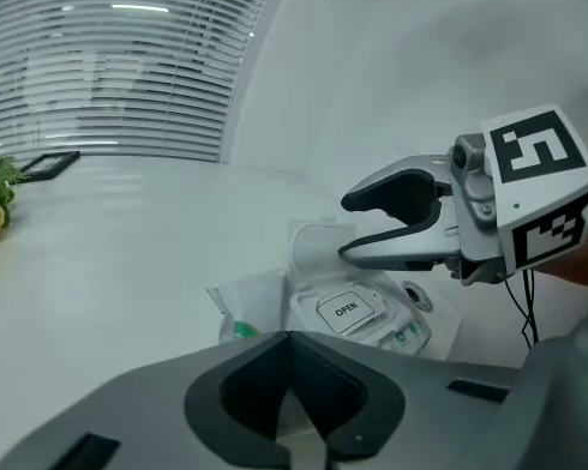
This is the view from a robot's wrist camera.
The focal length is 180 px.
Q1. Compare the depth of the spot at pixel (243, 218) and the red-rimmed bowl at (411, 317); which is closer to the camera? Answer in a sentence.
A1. There isn't a red-rimmed bowl in this view.

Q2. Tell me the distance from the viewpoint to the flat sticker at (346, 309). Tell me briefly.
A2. About 131mm from the camera.

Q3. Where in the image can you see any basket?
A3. I can't tell, because I don't see any basket.

